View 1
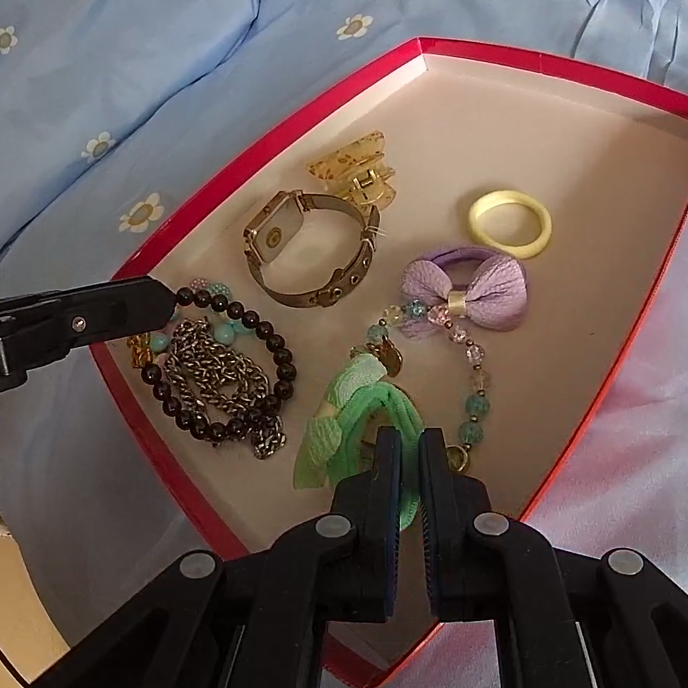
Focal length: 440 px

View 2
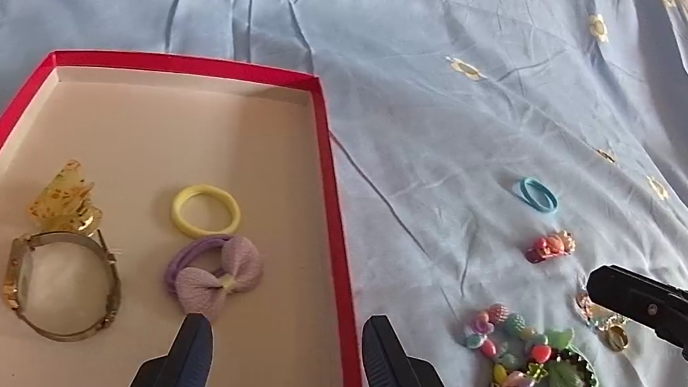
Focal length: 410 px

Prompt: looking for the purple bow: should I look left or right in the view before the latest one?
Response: right

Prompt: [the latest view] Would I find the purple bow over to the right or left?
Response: left

